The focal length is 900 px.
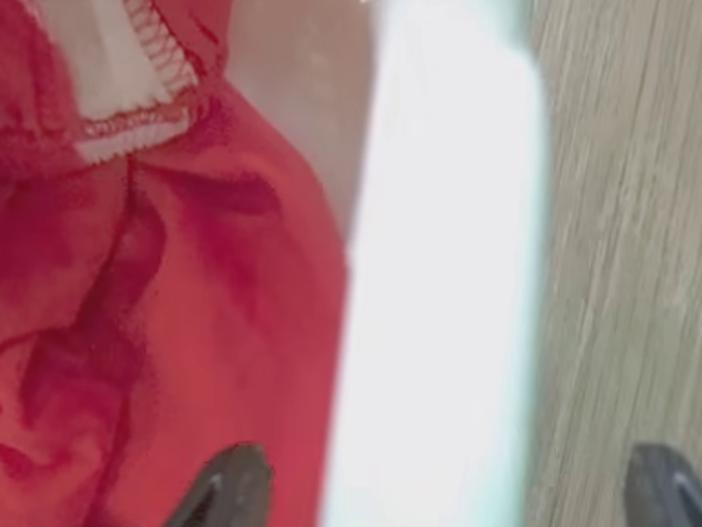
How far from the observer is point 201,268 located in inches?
6.69

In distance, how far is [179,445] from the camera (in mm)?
171

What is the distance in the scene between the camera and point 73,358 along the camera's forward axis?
0.166m

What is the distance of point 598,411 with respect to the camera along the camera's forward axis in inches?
8.07

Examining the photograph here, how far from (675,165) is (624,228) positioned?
18mm

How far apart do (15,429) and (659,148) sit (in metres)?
0.143

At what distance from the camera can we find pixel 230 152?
0.548 feet

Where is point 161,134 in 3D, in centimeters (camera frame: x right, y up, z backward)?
(-3.2, 2.2, -16.1)

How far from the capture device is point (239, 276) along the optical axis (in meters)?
0.171

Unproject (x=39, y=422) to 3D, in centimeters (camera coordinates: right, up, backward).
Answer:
(-5.4, -2.8, -16.0)

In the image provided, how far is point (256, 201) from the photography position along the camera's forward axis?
6.74 inches

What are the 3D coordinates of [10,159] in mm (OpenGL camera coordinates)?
(-56, 17, -155)

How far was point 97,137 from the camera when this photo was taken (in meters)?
0.155

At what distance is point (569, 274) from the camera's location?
20.7 cm
